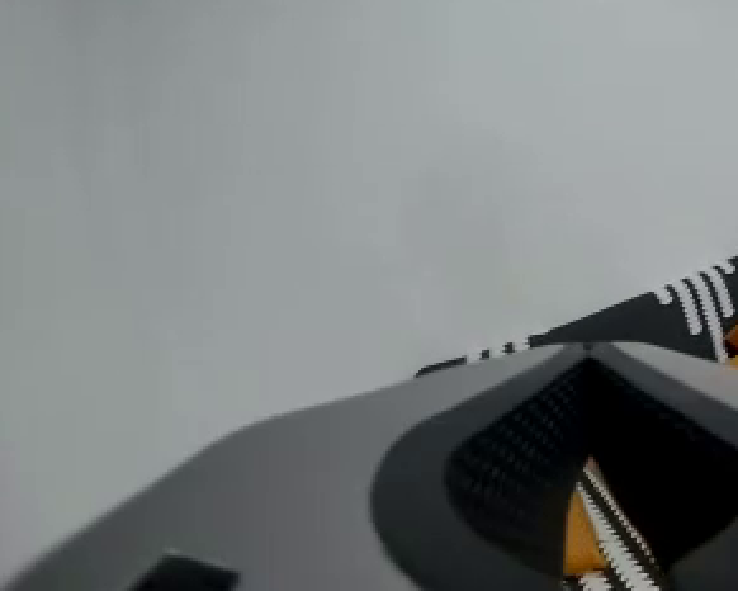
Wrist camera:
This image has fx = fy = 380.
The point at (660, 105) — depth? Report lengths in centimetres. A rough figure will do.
81 cm

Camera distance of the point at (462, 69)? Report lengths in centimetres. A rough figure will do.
92 cm

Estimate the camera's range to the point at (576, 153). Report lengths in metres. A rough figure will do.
0.91 m

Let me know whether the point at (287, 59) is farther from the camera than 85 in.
No

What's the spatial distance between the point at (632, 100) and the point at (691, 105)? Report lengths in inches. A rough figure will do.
9 in

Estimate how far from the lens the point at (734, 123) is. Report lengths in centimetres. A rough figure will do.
76 cm

